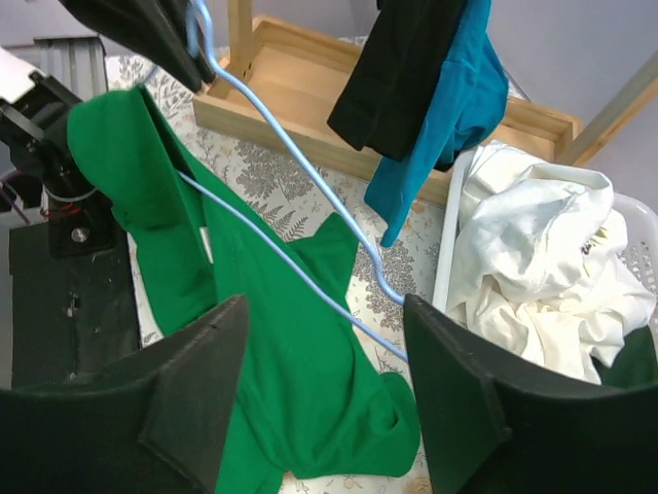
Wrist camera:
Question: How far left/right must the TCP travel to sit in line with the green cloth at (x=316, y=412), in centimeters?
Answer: 1.1 cm to the left.

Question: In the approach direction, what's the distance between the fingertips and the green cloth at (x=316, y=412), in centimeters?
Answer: Roughly 4.5 cm.

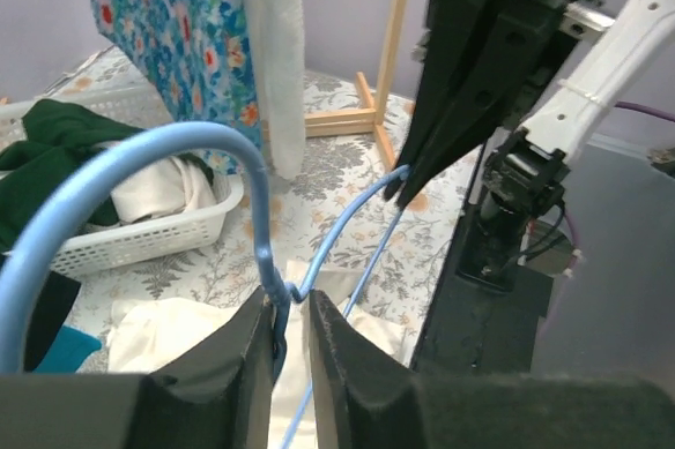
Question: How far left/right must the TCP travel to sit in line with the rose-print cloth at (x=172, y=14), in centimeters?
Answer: 13.0 cm to the left.

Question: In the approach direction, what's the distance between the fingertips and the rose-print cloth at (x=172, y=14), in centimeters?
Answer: Roughly 40.4 cm.

